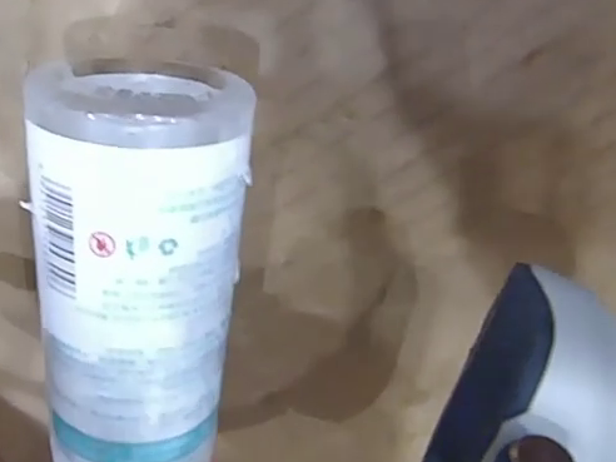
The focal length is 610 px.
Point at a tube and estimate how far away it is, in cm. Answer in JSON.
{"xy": [135, 291], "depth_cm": 10.5}
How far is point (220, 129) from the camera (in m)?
0.096
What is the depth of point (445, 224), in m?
0.136
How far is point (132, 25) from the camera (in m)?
0.118
